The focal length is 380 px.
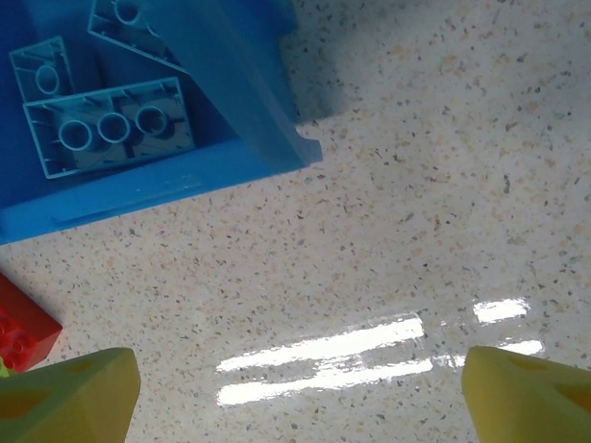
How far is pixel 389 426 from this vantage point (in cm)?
19.7

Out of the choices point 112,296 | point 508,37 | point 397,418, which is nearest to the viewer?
point 508,37

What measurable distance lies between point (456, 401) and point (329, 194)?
121 millimetres

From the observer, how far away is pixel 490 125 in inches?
6.18

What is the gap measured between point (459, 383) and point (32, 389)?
17.9cm

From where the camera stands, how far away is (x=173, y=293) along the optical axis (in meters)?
0.214

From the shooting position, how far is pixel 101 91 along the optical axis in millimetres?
157

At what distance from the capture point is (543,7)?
14.5 centimetres

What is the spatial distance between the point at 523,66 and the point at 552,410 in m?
0.137

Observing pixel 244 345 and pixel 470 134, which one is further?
pixel 244 345

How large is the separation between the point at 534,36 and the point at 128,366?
181 mm

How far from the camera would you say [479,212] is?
0.541ft

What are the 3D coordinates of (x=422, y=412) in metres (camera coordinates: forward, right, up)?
(0.191, 0.065, -0.098)

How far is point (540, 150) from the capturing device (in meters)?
0.154

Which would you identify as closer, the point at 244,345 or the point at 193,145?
the point at 193,145

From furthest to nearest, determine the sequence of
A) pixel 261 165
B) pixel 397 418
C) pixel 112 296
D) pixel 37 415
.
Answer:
pixel 112 296 → pixel 397 418 → pixel 261 165 → pixel 37 415

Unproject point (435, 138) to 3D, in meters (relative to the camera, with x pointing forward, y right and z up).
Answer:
(0.163, 0.061, 0.036)

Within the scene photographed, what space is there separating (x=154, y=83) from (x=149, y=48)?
19 mm

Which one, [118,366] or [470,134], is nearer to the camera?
[118,366]

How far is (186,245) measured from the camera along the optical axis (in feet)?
0.675

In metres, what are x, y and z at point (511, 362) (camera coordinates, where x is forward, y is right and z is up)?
(0.078, 0.045, -0.030)

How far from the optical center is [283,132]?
0.107 m

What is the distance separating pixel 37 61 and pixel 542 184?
0.238m
